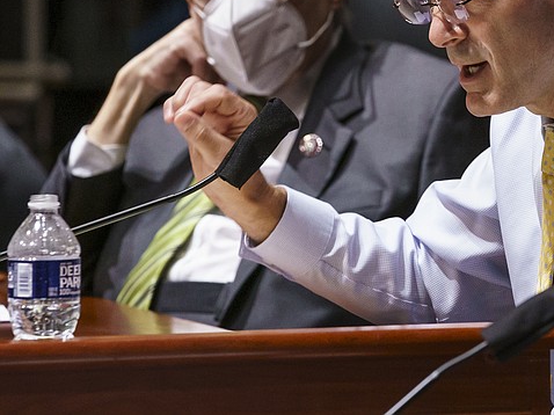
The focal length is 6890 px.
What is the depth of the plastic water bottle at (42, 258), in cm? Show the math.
Edges: (44, 193), (43, 339)
Physical size ≈ 14.5 cm
Apparent size = sqrt((44 - 43)^2 + (339 - 193)^2) = 146 px
Depth = focal length * physical size / apparent size = 6890 * 14.5 / 146 = 684.3 cm
